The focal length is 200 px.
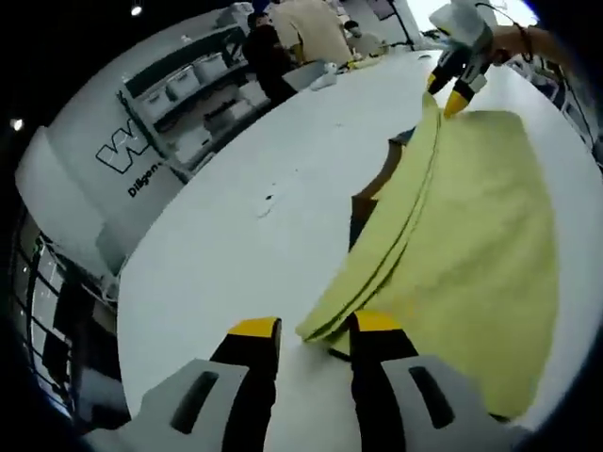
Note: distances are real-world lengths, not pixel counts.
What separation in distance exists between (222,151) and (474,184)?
0.832 m

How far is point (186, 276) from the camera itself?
0.270m

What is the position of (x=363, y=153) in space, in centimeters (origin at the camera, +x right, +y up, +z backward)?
(8.0, 10.3, -26.2)

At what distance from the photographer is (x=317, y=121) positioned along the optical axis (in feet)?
1.444

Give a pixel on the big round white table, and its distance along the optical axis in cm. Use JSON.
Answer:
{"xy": [236, 245], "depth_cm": 25.7}

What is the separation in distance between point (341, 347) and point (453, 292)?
0.275ft

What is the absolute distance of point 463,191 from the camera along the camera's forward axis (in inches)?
5.66

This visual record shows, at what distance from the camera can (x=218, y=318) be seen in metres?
0.188

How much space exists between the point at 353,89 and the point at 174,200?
759 mm

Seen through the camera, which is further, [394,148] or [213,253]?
[213,253]

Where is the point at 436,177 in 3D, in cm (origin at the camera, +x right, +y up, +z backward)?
(13.4, 5.0, -17.0)

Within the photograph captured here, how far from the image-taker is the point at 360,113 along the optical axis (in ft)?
1.208

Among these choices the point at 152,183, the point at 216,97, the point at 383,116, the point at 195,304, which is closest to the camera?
the point at 195,304

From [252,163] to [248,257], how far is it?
0.938 ft

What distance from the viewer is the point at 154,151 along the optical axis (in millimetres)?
1663

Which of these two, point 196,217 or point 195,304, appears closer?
point 195,304

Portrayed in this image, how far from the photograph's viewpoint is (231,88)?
2.106 m

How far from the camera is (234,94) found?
7.088 feet
